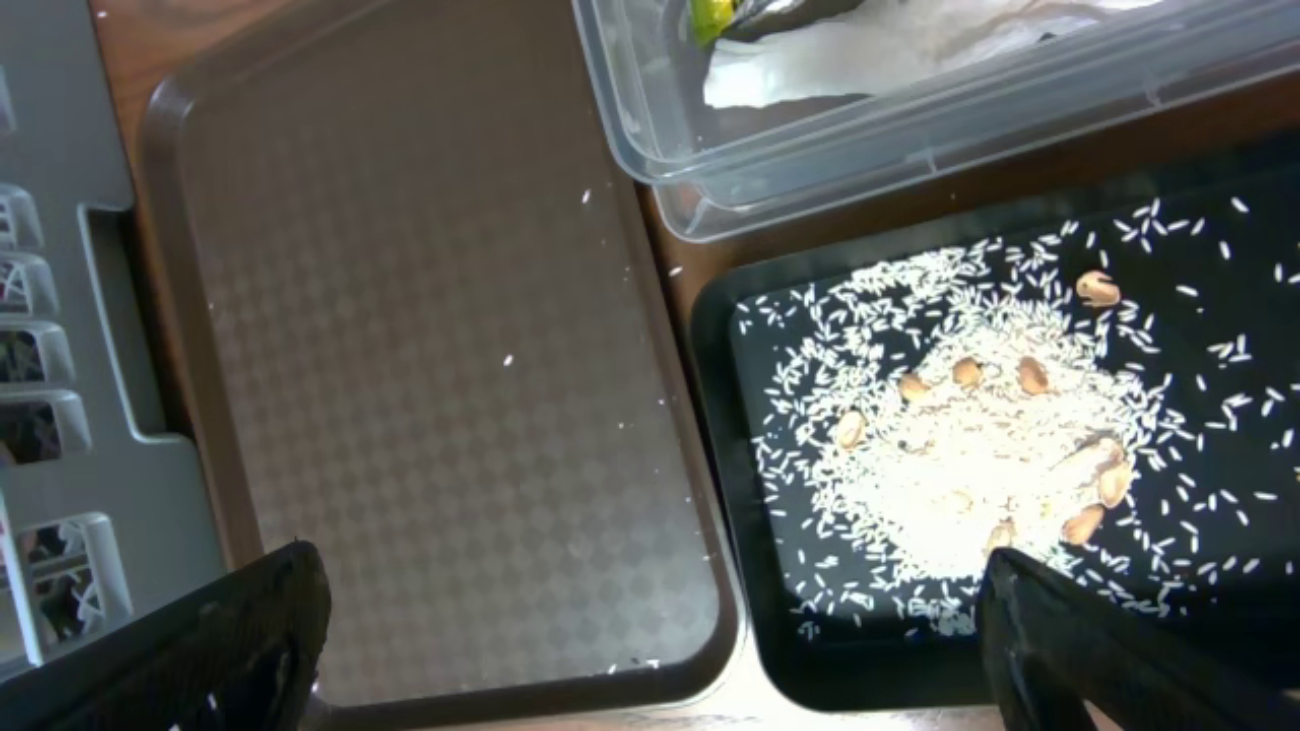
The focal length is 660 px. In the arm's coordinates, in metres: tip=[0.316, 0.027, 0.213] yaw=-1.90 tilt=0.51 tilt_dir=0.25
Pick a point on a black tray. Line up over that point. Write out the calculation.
Black tray: at (864, 669)
Where the gripper would land: (785, 435)
Gap right in the image ~ 0.036 m
Gap up in the image ~ -0.103 m
Image right, in the arm's axes = (cos(yaw), sin(yaw)) = (cos(-1.90), sin(-1.90)) = (-0.323, -0.946)
Image up, in the arm's axes = (-sin(yaw), cos(yaw)) = (0.946, -0.323)
Move = gap right * image right + gap up * image up = 0.036 * (-0.323, -0.946) + (-0.103) * (0.946, -0.323) = (-0.109, -0.001) m
Goal = tip + move = (0.316, 0.027) + (-0.109, -0.001) = (0.207, 0.026) m
Length of the move = sqrt((-0.109)**2 + (-0.001)**2) = 0.109 m
Lined up before moving (within 0.02 m)? 0.109 >= 0.02, so no
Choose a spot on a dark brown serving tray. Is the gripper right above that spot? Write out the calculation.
Dark brown serving tray: at (439, 403)
Where the gripper would land: (785, 435)
Gap right in the image ~ -0.184 m
Gap up in the image ~ 0.010 m
Image right, in the arm's axes = (cos(yaw), sin(yaw)) = (cos(-1.90), sin(-1.90)) = (-0.323, -0.946)
Image up, in the arm's axes = (-sin(yaw), cos(yaw)) = (0.946, -0.323)
Move = gap right * image right + gap up * image up = -0.184 * (-0.323, -0.946) + 0.010 * (0.946, -0.323) = (0.069, 0.171) m
Goal = tip + move = (0.316, 0.027) + (0.069, 0.171) = (0.385, 0.198) m
Length of the move = sqrt(0.069**2 + 0.171**2) = 0.184 m
Lined up (within 0.02 m)? 0.184 >= 0.02, so no
